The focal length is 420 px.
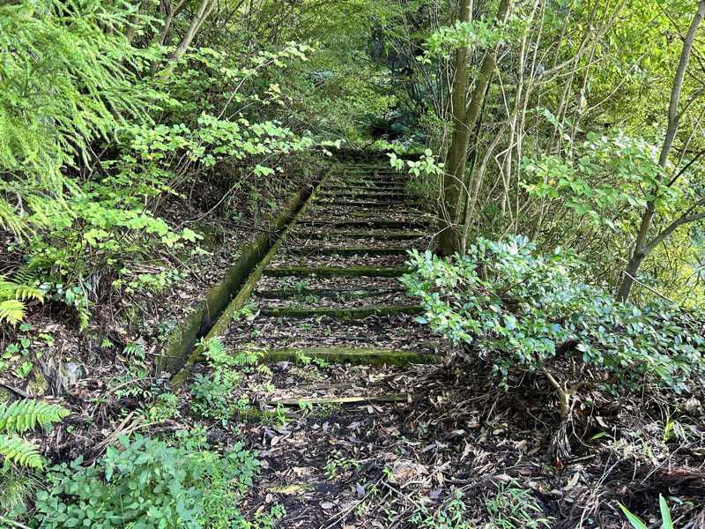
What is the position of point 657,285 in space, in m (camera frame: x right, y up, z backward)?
(2.39, -0.16, -3.28)

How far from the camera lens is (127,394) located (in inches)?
111

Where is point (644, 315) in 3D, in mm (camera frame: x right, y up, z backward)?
(1687, -293, -2414)

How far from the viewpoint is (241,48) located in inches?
194

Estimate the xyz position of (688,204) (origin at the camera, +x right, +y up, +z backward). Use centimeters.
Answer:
(310, 55, -385)

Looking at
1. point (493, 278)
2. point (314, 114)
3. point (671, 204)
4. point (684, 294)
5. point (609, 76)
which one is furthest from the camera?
point (314, 114)

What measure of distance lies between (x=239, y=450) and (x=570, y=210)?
4199 mm

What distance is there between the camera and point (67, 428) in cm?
239

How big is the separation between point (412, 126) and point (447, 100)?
4.85 metres

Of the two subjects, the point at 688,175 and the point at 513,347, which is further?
the point at 688,175

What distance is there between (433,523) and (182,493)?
1.16m

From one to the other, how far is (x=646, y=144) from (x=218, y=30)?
4.60m

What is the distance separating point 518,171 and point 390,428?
204 cm

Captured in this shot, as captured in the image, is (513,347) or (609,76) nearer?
(513,347)

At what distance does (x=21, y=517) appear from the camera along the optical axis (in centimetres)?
188

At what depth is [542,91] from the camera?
405 centimetres

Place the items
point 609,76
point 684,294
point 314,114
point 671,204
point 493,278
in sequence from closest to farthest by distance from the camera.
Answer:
point 671,204, point 493,278, point 609,76, point 684,294, point 314,114

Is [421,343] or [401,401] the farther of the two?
[421,343]

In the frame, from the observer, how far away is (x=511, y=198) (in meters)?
4.77

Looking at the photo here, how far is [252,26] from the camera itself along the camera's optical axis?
5.73 meters

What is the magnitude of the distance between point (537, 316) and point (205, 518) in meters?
1.96

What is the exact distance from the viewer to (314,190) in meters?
8.02

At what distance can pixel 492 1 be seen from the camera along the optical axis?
16.3 ft
